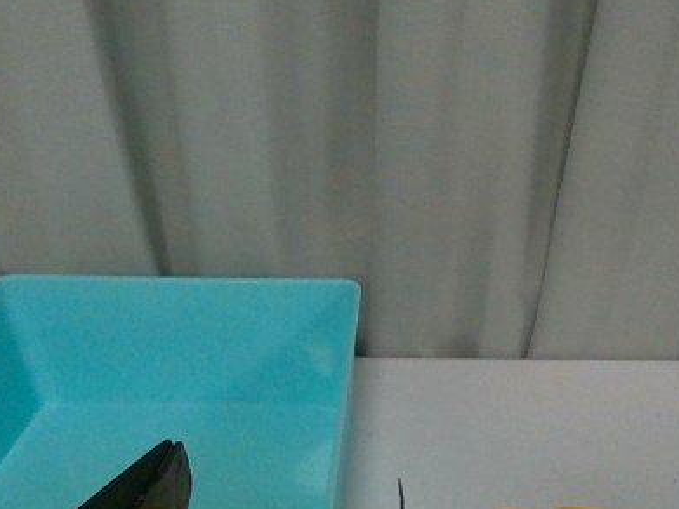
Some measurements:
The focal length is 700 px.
In this image, the depth of point <565, 150> is roughly 18 inches.
A straight line from point <624, 254> to point <659, 334> would be 3 inches long.
The distance of point <613, 124> from point <507, 386> is about 8 inches.
The distance between the lens and point <613, 124> is 17 inches.
The z-distance from the camera to point <370, 51> is 17 inches.
Measured from the camera, the farther of point <256, 96> and point <507, 386> is point <507, 386>.
The segment joining point <565, 150> and point <370, 51> has a length of 6 inches.
